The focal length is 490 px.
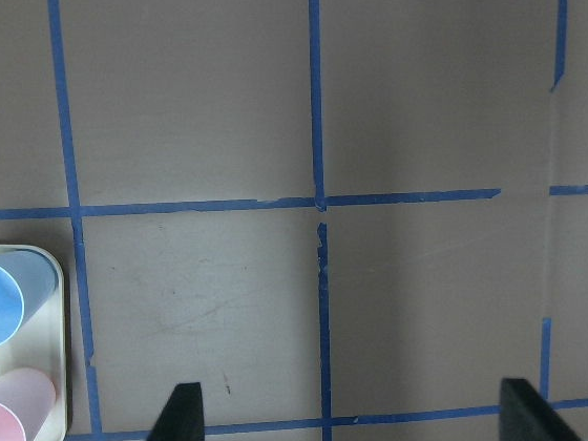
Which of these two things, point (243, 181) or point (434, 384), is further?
point (434, 384)

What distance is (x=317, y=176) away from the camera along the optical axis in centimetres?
48.5

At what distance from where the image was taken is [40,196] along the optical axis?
0.479m

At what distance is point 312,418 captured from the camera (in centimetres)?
52.3

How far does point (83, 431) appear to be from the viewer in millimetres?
517

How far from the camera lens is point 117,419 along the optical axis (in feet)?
1.695

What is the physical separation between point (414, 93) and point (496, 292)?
8.86 inches

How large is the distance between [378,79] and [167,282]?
0.292 m

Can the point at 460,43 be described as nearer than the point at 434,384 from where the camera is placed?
Yes

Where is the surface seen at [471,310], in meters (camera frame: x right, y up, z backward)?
(0.189, -0.095, -0.511)

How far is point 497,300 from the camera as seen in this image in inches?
20.10

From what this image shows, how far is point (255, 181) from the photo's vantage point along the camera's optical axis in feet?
1.586

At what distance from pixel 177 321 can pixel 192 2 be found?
31.2 centimetres

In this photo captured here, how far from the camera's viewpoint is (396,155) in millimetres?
484

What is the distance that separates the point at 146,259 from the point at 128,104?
0.152 m

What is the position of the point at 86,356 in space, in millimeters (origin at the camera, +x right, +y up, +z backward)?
(-211, -139, -505)

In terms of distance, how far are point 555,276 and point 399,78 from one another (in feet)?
0.878

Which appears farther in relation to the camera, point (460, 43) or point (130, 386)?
point (130, 386)

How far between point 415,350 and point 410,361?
14mm

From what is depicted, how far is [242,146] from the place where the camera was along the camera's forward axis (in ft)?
1.568

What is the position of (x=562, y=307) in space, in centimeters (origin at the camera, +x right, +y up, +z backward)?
(28.8, -9.3, -51.4)
